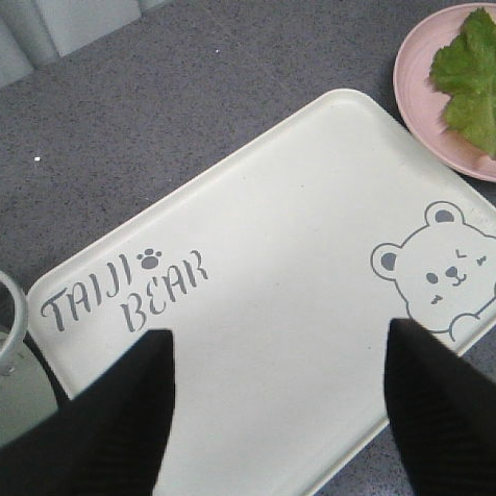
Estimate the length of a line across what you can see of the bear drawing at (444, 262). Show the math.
True span: about 8.8 cm
Edge pixels: (418, 229), (483, 311)
Apparent span = sqrt((483 - 418)^2 + (311 - 229)^2) = 105 px
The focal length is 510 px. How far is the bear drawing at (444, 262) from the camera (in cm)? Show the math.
Depth = focal length * true span / apparent span = 510 * 8.8 / 105 = 42.7 cm
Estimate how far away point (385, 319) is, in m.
0.429
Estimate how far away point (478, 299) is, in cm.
43.8
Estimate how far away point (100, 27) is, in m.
0.567
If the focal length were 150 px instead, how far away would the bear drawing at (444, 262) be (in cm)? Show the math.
Depth = focal length * true span / apparent span = 150 * 8.8 / 105 = 12.6 cm
